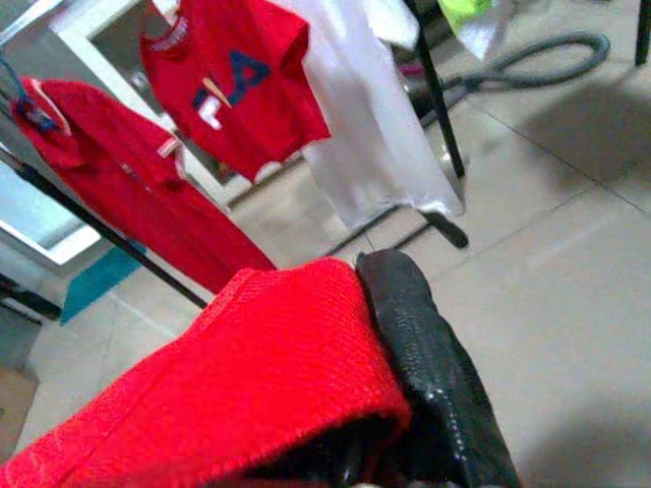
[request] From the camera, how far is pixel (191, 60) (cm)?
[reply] Somewhere near 81.7 centimetres.
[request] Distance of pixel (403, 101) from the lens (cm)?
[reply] I'd estimate 89.8 centimetres.
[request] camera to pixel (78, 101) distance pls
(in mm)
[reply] Pixel (78, 101) sits about 721 millimetres away.
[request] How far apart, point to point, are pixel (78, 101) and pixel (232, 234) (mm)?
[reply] That's roughly 384 millimetres.
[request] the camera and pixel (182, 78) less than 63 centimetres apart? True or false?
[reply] False
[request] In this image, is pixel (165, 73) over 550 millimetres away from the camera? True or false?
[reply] True
